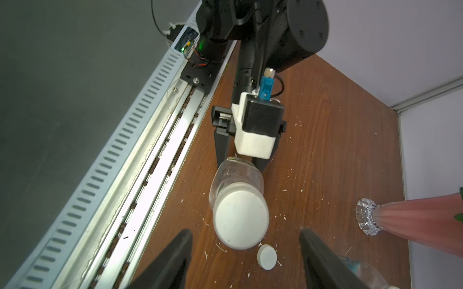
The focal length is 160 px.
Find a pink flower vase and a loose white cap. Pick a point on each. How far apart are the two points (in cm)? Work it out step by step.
Pink flower vase: at (401, 215), depth ≈ 35.3 cm
Loose white cap: at (267, 257), depth ≈ 33.6 cm
Offset across the image ≈ 30.4 cm
Depth offset = 35.3 - 33.6 = 1.7 cm
Straight-line distance = √(offset across the image² + depth offset²) = √(30.4² + 1.7²) = 30.4 cm
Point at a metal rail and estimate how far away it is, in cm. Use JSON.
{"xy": [150, 149], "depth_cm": 31.3}
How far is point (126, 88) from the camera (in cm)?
32.5
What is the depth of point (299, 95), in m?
0.515
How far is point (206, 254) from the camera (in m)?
0.301
